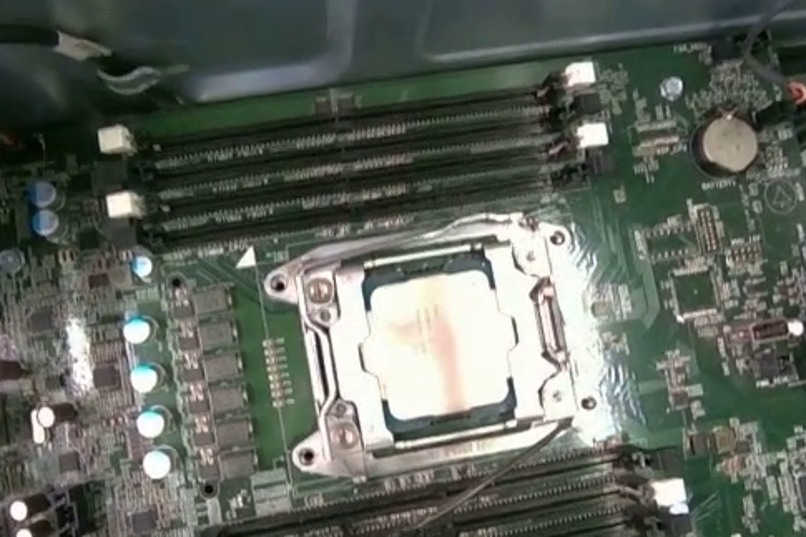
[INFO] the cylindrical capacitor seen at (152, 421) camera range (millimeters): 199
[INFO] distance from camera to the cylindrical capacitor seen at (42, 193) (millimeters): 201
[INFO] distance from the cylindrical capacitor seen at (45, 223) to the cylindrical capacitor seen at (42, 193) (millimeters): 9
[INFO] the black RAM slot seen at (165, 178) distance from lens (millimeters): 208
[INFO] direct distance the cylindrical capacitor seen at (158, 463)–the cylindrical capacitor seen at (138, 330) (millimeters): 41
